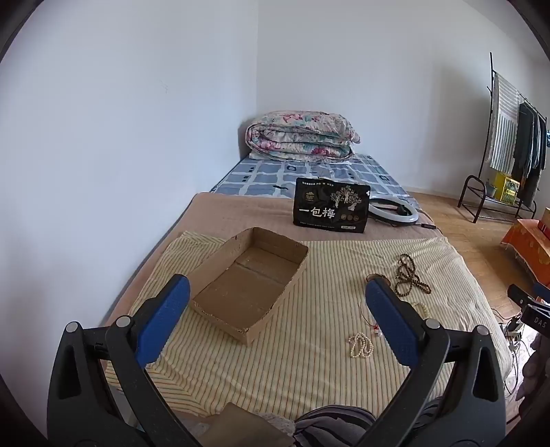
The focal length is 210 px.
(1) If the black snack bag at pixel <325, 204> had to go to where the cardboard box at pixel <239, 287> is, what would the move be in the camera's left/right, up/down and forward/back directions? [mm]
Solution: 232 mm left, 194 mm down, 200 mm back
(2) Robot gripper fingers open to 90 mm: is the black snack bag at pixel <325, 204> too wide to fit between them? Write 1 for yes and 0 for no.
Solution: 1
